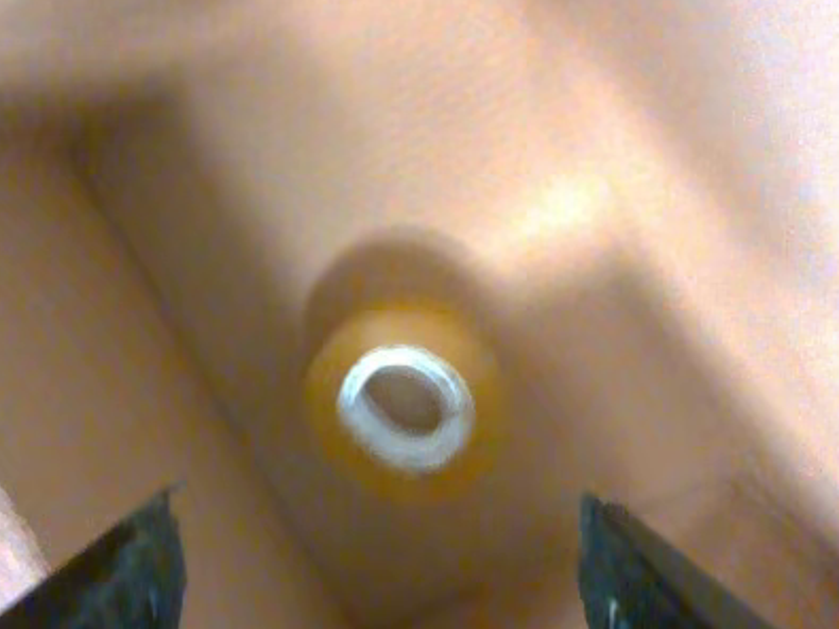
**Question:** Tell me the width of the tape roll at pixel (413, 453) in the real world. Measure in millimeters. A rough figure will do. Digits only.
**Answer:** 58

